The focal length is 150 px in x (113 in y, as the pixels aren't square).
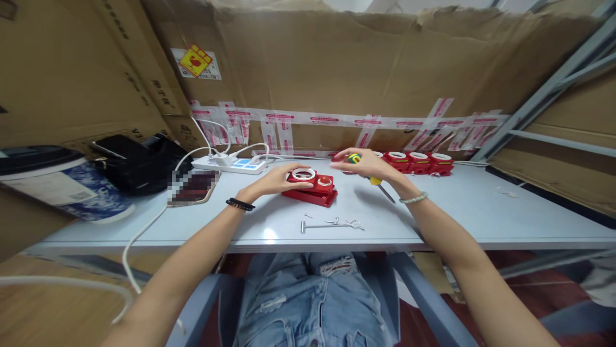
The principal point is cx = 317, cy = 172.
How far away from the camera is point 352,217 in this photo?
324 mm

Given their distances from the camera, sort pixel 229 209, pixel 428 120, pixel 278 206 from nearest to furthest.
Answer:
pixel 229 209 < pixel 278 206 < pixel 428 120

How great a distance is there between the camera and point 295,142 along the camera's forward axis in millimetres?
528

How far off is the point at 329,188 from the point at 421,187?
0.34m

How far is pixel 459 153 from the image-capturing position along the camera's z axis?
1.965ft

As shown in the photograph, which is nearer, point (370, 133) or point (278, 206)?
point (278, 206)

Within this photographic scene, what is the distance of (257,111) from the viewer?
1.453 feet

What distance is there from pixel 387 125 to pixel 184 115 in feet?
1.98

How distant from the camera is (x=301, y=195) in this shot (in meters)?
0.35

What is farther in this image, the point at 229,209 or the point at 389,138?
the point at 389,138

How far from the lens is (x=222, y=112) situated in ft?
1.50

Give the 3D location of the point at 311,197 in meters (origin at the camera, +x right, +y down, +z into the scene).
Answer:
(-0.013, 0.076, 0.345)

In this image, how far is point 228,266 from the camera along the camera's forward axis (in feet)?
2.75

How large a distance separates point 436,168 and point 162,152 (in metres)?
0.80

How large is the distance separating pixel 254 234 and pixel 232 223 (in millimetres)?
54

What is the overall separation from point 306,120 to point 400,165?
0.36m

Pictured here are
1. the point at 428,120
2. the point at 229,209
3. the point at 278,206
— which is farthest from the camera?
the point at 428,120

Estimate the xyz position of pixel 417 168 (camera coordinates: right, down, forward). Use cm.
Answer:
(33.1, -1.7, 50.1)

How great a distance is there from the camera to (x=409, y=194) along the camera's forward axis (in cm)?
28.9

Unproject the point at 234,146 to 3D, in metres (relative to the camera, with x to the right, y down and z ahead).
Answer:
(-0.295, -0.122, 0.540)

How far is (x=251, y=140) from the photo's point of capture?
1.700 ft

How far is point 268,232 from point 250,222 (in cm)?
5.2
